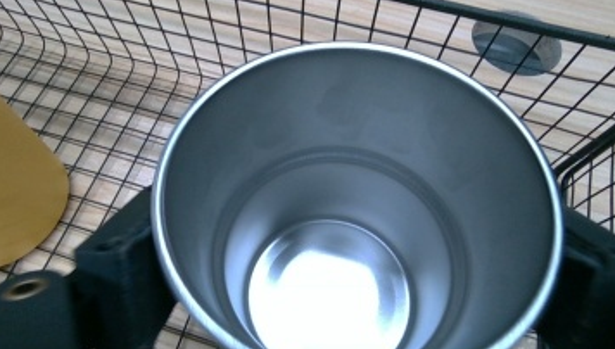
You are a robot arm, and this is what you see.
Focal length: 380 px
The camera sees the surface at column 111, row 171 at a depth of 17.2 cm.
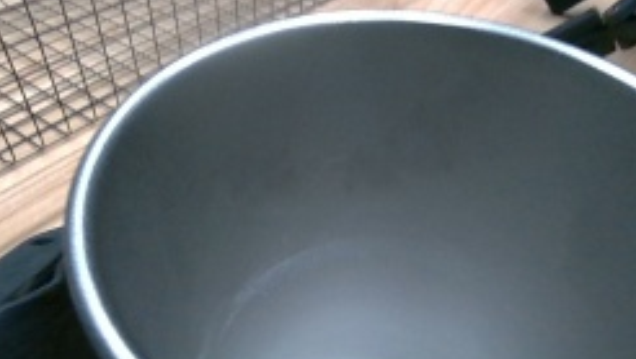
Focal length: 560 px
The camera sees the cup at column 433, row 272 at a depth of 12.9 cm.
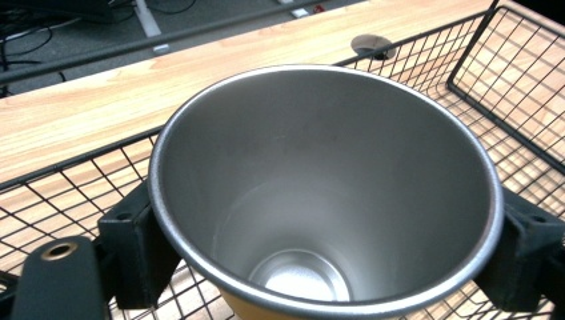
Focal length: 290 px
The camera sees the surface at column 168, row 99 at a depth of 25.5 cm.
